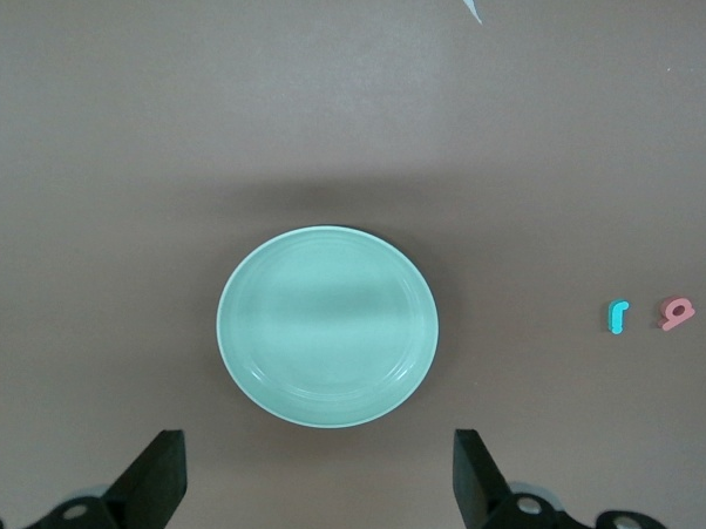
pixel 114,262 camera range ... 412 mm.
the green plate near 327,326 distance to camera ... 428 mm.
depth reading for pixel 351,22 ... 359 mm.
